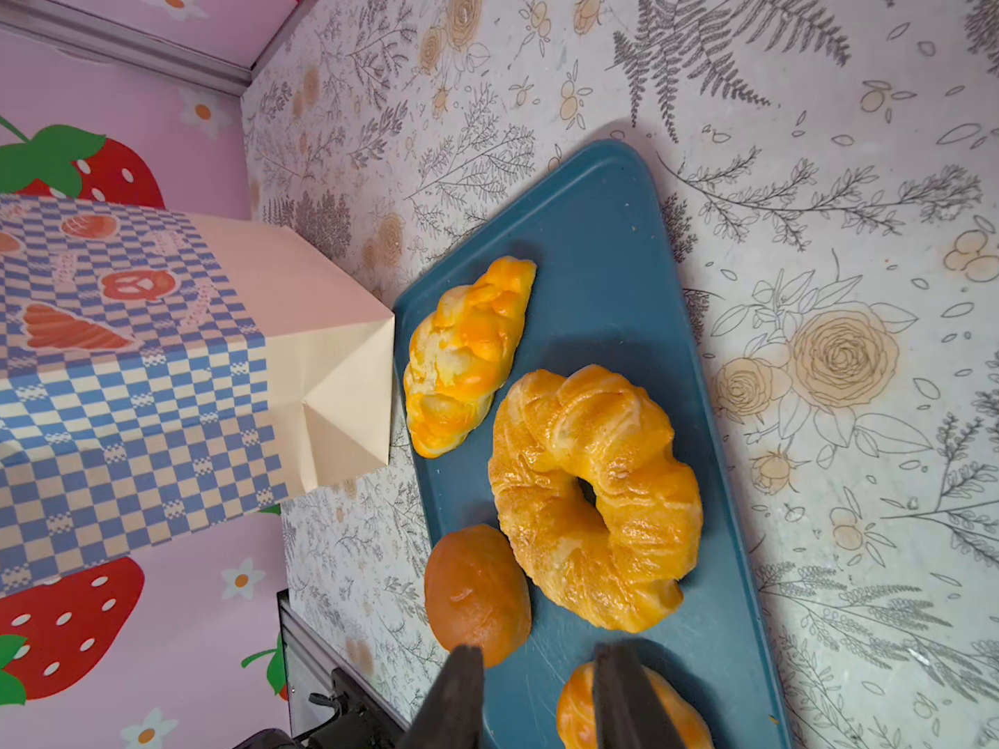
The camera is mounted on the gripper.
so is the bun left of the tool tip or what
Yes
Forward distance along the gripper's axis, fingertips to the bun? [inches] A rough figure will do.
7
